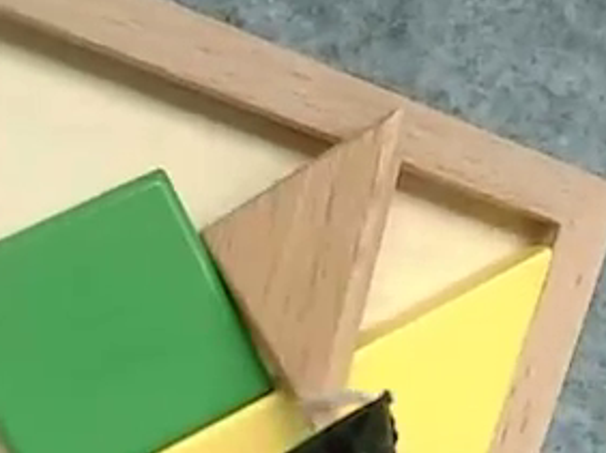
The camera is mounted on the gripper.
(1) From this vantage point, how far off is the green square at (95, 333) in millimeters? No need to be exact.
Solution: approx. 136mm
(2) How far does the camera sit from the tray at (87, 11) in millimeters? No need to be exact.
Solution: approx. 138mm
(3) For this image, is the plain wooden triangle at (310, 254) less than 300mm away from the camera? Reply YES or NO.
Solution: YES
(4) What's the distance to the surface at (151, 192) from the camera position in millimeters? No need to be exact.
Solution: approx. 138mm
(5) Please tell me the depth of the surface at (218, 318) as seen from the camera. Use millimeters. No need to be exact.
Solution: approx. 139mm
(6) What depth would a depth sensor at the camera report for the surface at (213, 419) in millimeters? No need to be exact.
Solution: approx. 139mm
